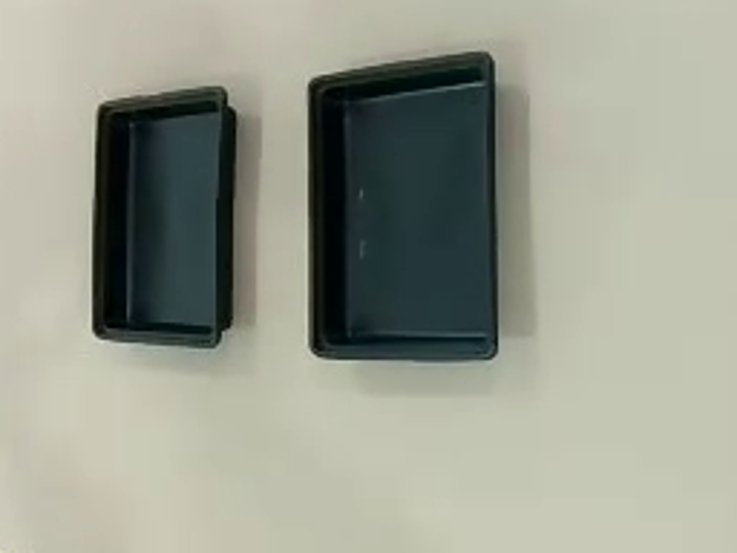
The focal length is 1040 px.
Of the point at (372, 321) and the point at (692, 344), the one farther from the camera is the point at (372, 321).
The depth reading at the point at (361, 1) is 70.4 centimeters.
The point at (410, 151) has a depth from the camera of 68.0 centimeters.
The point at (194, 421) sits 79.3 centimeters from the camera.
